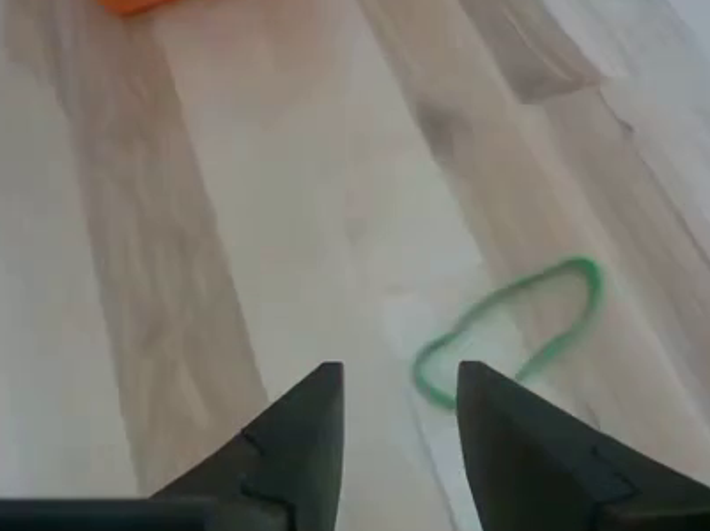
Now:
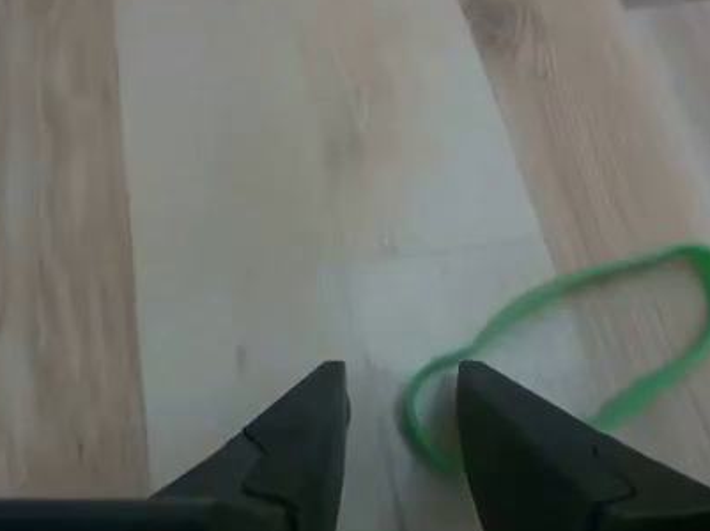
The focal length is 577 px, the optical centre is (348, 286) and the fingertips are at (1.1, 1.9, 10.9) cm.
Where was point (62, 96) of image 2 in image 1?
[178, 223]
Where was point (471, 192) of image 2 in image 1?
[438, 243]
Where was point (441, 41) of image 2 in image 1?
[403, 147]
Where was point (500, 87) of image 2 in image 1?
[447, 173]
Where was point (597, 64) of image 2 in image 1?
[507, 146]
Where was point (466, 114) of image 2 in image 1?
[428, 193]
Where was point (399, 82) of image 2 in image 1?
[382, 178]
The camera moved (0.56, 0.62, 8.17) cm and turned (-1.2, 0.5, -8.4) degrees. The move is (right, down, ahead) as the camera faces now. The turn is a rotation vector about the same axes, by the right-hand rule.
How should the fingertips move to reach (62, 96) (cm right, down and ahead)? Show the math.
Match in image 1: (178, 223)
Lens distortion: small
With the camera's turn undone = (178, 223) rotated by (1.2, -0.5, 8.4) degrees = (184, 186)
Disparity in x = 184 - 62 = 122 px
Pixels from centre = 184 - 348 = -164 px
Depth = (focal length * move right - pixels from centre * move ahead) / disparity = (577 * 0.56 - (-164) * 8.17) / 122 = (323.12 - (-1339.88)) / 122 = 1663 / 122 = 13.6 cm
Right of the camera = (x - centre x) * depth / focal length = (62 - 348) * 13.6 / 577 = -6.7 cm
Down from the camera = (y - centre y) * depth / focal length = (96 - 286) * 13.6 / 577 = -4.5 cm
From the fingertips = (right, down, depth) - fingertips = (-6.7, -4.5, 13.6) - (1.1, 1.9, 10.9) = (-7.8, -6.4, 2.7) cm
Between the fingers? no
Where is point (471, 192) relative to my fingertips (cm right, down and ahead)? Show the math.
Match in image 1: (438, 243)
Lens distortion: small
With the camera's turn undone = (438, 243) rotated by (1.2, -0.5, 8.4) degrees = (439, 244)
Disparity in y = 244 - 192 = 52 px
Pixels from centre = 244 - 286 = -42 px
Depth = (focal length * move down - pixels from centre * move ahead) / disparity = (577 * 0.62 - (-42) * 8.17) / 52 = (357.74 - (-343.14)) / 52 = 700.88 / 52 = 13.5 cm
Right of the camera = (x - centre x) * depth / focal length = (471 - 348) * 13.5 / 577 = 2.9 cm
Down from the camera = (y - centre y) * depth / focal length = (192 - 286) * 13.5 / 577 = -2.2 cm
From the fingertips = (right, down, depth) - fingertips = (2.9, -2.2, 13.5) - (1.1, 1.9, 10.9) = (1.8, -4.1, 2.6) cm
Between the fingers? no
